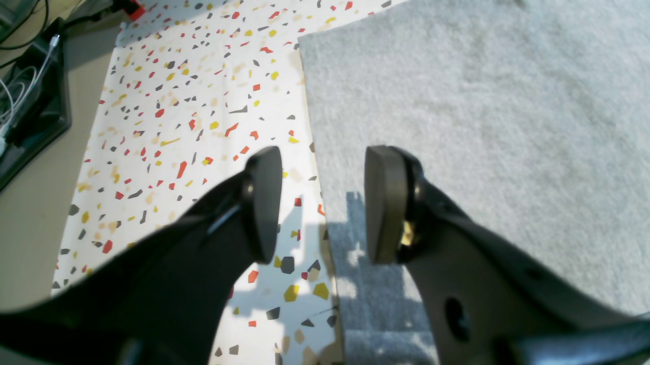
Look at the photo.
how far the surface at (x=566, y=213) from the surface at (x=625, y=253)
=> 0.036 m
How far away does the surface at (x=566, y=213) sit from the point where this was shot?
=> 0.178 m
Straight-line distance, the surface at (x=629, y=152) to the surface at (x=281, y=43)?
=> 0.332 m
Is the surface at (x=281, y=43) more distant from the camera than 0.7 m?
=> no
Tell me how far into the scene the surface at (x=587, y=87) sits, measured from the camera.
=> 0.203 m
